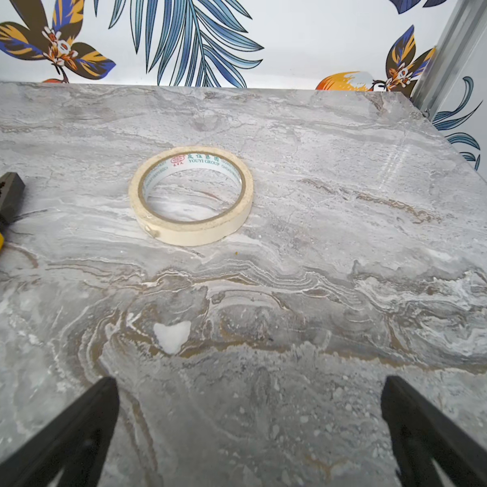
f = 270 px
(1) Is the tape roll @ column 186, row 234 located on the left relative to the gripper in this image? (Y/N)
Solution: Y.
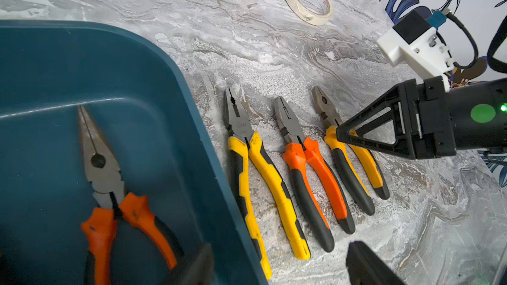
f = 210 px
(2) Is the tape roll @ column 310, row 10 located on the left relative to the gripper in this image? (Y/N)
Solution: N.
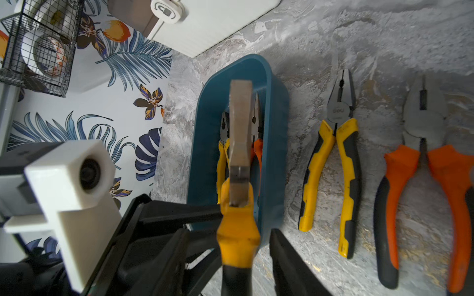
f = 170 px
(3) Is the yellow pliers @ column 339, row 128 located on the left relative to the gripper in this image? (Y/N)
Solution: N.
